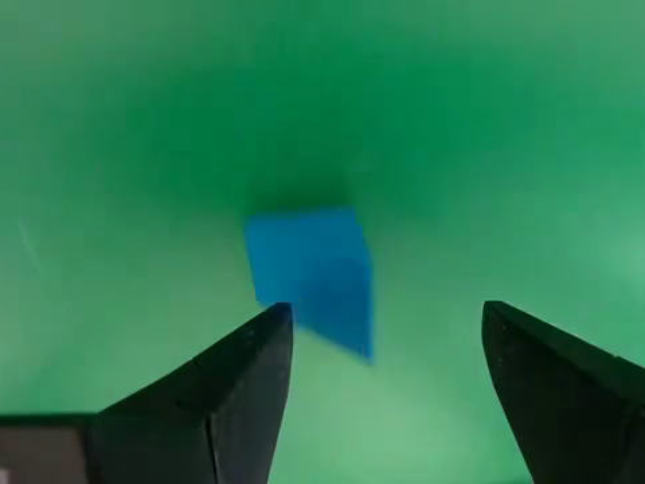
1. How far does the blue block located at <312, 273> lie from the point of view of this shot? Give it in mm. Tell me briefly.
About 111 millimeters from the camera.
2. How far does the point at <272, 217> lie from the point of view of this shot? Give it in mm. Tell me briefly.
About 114 millimeters from the camera.
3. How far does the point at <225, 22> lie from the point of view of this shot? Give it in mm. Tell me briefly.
About 90 millimeters from the camera.
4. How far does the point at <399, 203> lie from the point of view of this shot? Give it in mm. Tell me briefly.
About 118 millimeters from the camera.
